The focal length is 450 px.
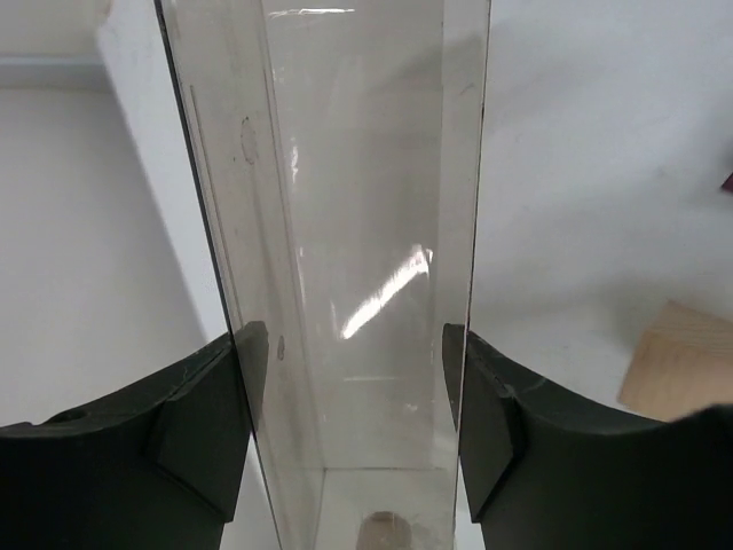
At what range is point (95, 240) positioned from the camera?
528 mm

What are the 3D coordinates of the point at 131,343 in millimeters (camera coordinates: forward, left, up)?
(529, 284, -73)

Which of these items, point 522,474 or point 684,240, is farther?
point 684,240

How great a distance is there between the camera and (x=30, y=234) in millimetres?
488

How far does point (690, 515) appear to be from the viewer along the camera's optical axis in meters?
0.041

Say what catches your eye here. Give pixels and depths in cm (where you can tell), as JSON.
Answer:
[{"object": "clear plastic box", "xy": [344, 206]}, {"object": "tan cube", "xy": [682, 374], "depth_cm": 13.3}]

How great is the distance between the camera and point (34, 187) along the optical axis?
500mm

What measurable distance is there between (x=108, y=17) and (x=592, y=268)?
525 millimetres

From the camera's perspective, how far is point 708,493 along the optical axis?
38mm

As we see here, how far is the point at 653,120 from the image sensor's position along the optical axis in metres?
0.144

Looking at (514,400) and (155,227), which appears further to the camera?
(155,227)

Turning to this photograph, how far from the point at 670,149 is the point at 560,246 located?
5.0 centimetres

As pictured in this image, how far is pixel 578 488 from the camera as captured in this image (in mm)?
56

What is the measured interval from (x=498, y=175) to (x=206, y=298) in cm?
36.9

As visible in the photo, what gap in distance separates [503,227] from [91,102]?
580mm

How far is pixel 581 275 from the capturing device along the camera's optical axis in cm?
17.5

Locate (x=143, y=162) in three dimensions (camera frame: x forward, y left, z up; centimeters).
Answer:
(49.8, 25.3, 13.4)

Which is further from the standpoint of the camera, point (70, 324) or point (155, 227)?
point (155, 227)
